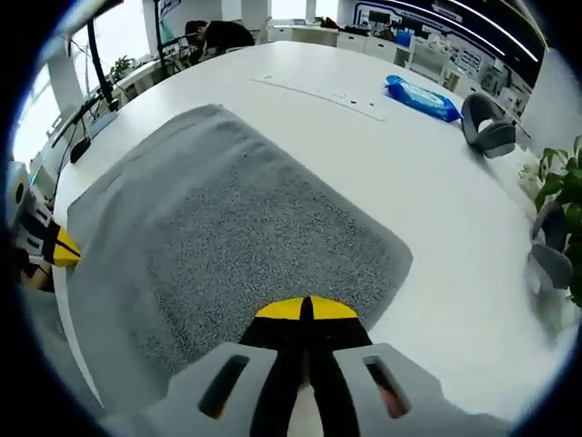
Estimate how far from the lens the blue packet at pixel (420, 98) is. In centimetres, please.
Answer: ~28.6 centimetres
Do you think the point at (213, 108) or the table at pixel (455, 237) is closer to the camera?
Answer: the table at pixel (455, 237)
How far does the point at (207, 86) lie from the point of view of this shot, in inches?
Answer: ~12.9 inches
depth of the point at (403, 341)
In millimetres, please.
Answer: ~103 millimetres
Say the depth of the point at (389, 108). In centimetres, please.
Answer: ~27.9 centimetres
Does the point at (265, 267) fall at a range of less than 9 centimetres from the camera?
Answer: no
